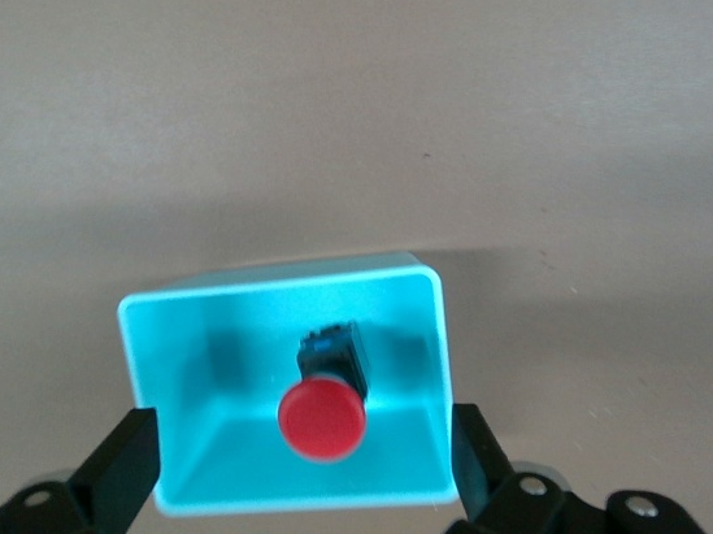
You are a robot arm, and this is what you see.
> How wide should I open the fingers to get around the red button @ (322, 417)?
Approx. 0.04 m
> What depth does the camera see the red button @ (322, 417) at?
Approx. 0.22 m
